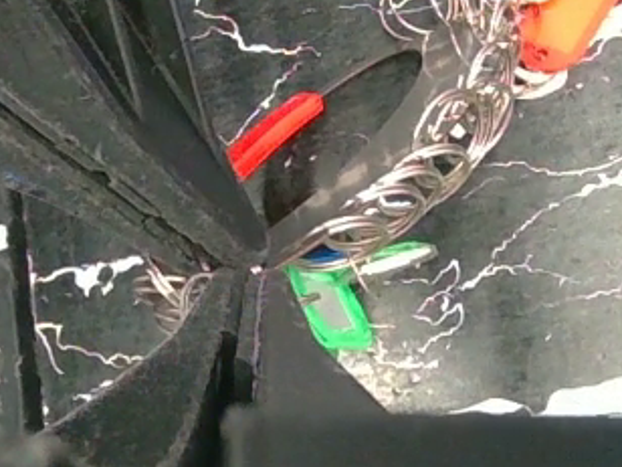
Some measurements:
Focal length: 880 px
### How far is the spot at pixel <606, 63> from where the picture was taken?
26.0 cm

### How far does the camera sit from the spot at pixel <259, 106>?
29.1 cm

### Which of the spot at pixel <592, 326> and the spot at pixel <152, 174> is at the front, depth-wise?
the spot at pixel <152, 174>

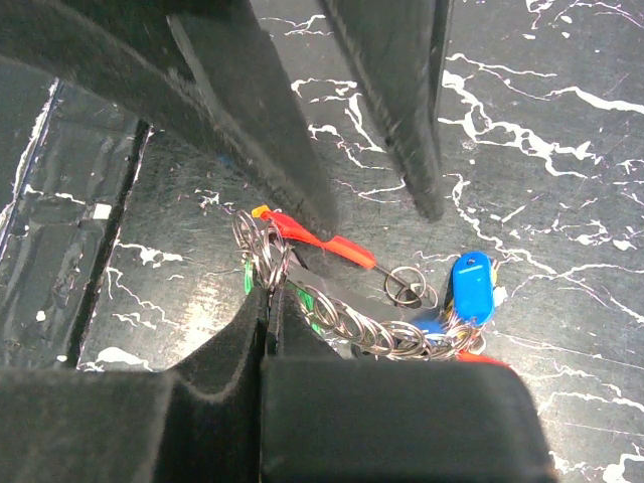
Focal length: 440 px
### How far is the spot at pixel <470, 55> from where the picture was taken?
29.6 cm

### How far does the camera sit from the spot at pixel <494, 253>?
27.0 cm

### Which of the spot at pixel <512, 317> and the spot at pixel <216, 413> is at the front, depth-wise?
the spot at pixel <216, 413>

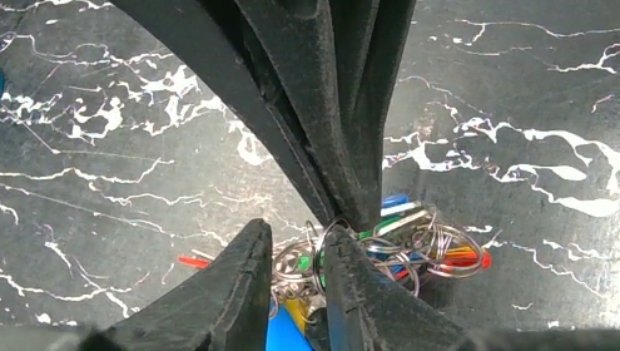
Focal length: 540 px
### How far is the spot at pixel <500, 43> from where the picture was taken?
29.9 cm

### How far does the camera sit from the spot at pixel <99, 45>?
39.0 cm

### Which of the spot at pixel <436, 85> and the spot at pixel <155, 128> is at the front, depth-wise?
the spot at pixel <436, 85>

